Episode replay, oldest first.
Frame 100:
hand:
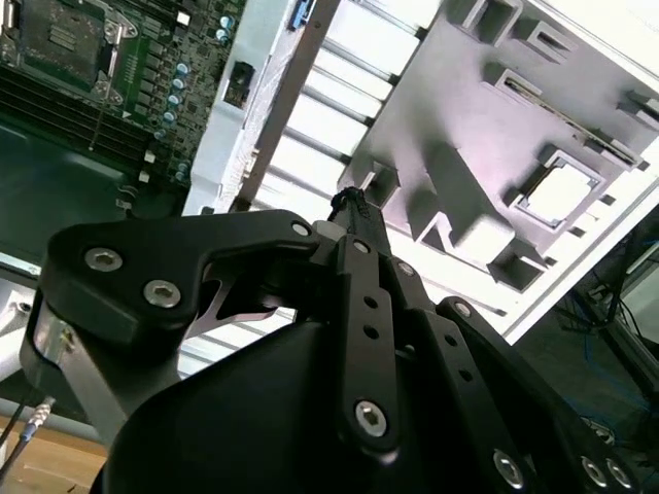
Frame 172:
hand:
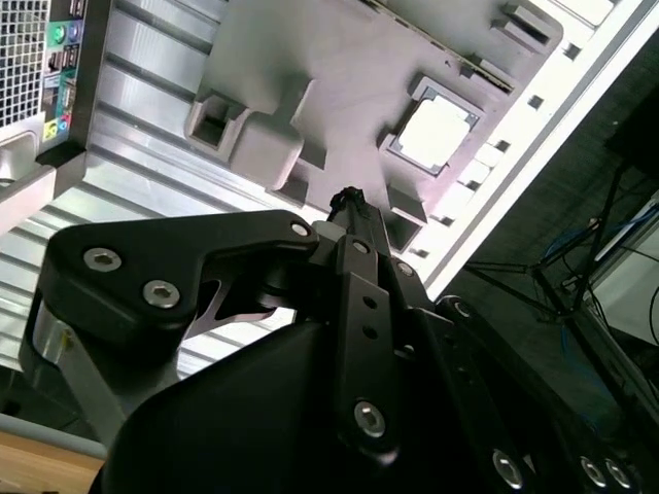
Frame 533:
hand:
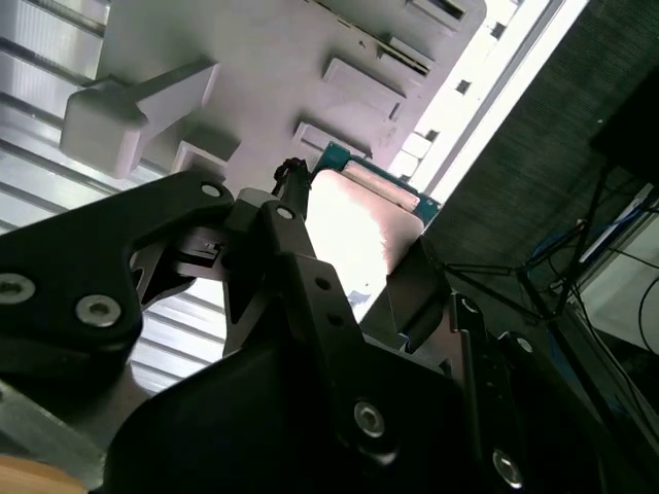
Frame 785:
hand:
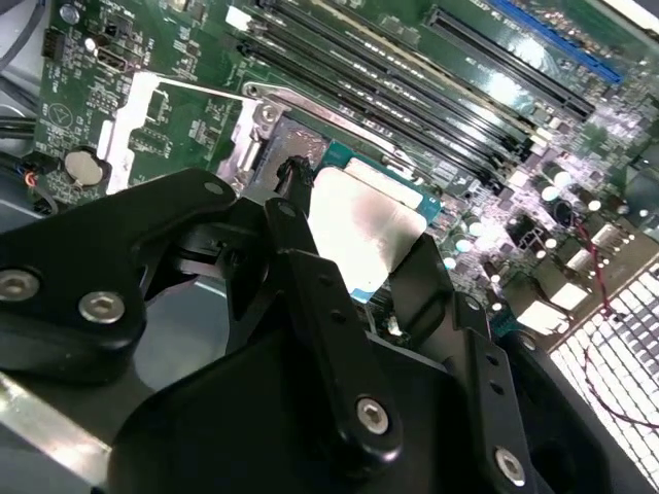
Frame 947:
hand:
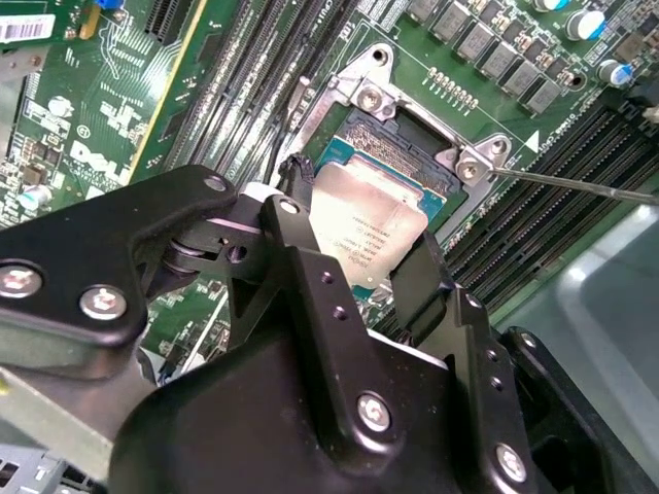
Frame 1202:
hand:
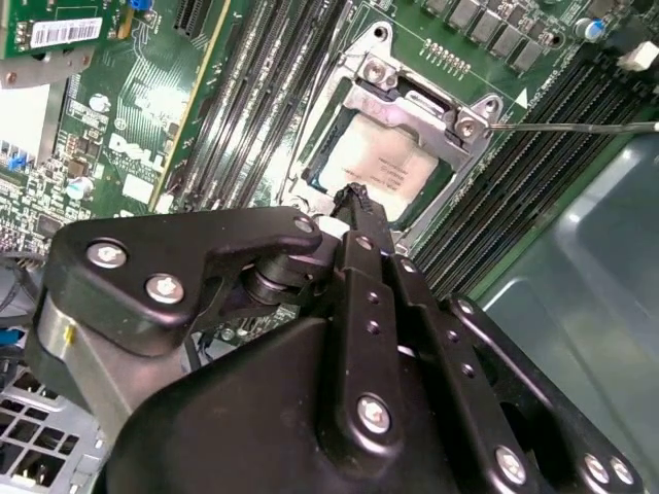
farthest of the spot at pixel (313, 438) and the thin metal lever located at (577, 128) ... The thin metal lever located at (577, 128)
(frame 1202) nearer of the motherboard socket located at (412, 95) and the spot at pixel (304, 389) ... The spot at pixel (304, 389)
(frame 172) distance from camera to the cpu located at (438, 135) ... 309 millimetres
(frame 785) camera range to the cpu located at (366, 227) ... 149 millimetres
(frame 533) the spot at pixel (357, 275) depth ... 157 millimetres
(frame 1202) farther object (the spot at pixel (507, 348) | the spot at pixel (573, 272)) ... The spot at pixel (573, 272)
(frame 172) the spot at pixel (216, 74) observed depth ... 308 millimetres
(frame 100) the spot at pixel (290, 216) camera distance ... 121 millimetres
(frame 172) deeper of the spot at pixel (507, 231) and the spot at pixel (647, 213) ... The spot at pixel (507, 231)
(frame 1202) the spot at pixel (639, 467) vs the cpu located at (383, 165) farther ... The cpu located at (383, 165)
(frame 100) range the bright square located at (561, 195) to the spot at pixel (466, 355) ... 328 millimetres
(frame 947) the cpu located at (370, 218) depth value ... 147 millimetres
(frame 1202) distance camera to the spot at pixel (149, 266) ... 76 millimetres
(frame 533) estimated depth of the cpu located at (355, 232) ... 147 millimetres
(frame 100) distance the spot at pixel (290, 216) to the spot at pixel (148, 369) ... 61 millimetres
